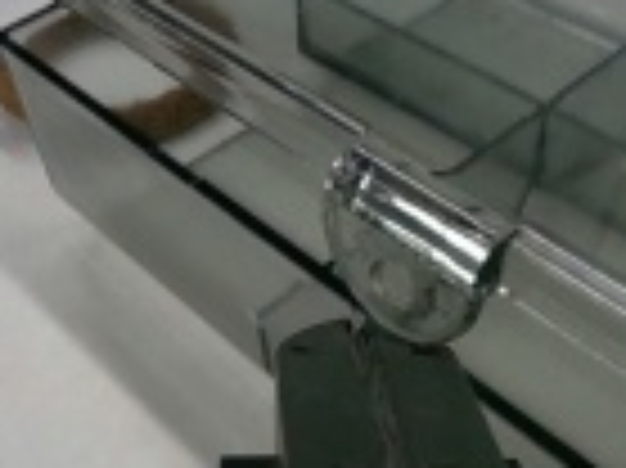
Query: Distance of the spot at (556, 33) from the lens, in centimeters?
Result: 21.9 cm
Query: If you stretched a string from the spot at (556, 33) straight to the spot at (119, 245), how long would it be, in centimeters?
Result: 10.8 cm
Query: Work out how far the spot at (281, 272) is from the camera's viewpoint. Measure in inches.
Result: 4.2 in
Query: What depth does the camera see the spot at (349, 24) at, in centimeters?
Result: 19.1 cm
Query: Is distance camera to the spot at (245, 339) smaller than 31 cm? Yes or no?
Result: yes
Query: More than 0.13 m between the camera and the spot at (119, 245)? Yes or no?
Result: yes
